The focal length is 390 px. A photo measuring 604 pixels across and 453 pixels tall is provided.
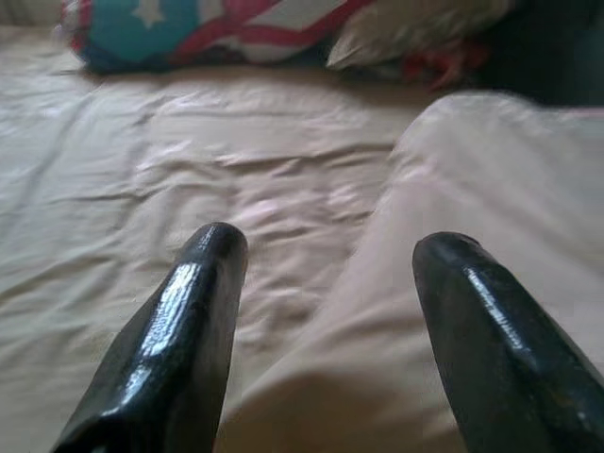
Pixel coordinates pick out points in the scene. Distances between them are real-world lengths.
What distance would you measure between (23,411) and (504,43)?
3.471 feet

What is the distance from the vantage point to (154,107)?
770mm

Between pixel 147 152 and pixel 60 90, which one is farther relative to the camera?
pixel 60 90

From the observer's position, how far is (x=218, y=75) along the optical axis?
89.4 cm

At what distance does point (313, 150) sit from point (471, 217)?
0.36 meters

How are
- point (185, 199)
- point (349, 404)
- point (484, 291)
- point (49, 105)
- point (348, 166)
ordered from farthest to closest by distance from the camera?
point (49, 105) → point (348, 166) → point (185, 199) → point (349, 404) → point (484, 291)

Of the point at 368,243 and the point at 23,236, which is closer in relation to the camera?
the point at 368,243

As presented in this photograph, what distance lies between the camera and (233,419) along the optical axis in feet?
0.83

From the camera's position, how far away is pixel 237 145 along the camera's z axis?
0.66 metres

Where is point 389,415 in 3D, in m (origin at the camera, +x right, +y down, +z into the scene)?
(0.050, 0.108, 0.224)

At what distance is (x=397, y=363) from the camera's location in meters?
0.23

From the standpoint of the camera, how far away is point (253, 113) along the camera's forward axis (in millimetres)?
757

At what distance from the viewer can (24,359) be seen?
0.34 meters

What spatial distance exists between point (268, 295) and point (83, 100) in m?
0.67

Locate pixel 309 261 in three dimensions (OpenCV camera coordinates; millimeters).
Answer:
(6, 36, 450)

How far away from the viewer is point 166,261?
442 mm

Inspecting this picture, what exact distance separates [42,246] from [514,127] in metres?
0.61

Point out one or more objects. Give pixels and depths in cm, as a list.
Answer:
- pillow [491,217]: 35.2 cm
